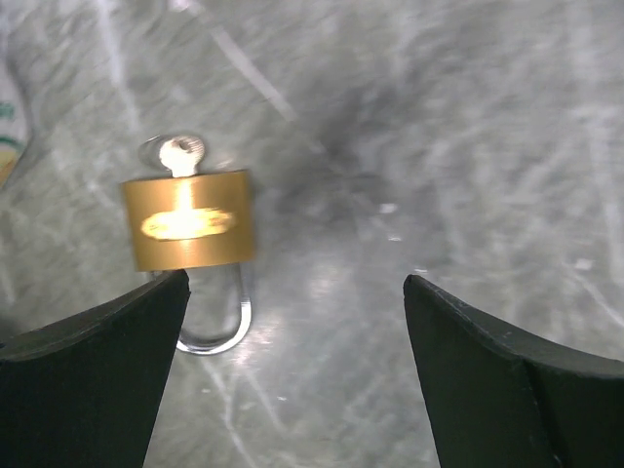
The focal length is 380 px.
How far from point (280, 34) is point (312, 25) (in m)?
0.018

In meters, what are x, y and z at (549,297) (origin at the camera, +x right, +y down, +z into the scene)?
(0.163, 0.042, 0.258)

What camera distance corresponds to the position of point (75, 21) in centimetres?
19.6

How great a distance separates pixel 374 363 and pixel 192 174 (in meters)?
0.167

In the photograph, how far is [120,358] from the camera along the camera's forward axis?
0.098 m

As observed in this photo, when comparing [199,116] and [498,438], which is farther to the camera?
[199,116]

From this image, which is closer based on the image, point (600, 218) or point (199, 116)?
point (199, 116)

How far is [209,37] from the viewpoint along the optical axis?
0.204 meters

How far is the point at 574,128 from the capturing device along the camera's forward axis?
0.234m

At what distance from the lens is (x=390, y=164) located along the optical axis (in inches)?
8.97

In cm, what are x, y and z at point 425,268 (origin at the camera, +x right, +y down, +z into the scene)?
(7.3, 2.1, 24.4)

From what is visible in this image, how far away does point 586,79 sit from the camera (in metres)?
0.229

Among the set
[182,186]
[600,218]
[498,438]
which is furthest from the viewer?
[600,218]

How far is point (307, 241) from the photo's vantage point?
0.233 m

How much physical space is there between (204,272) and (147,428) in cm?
12.2

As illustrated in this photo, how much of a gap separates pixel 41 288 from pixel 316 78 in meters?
0.201

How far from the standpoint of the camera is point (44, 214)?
0.214 metres
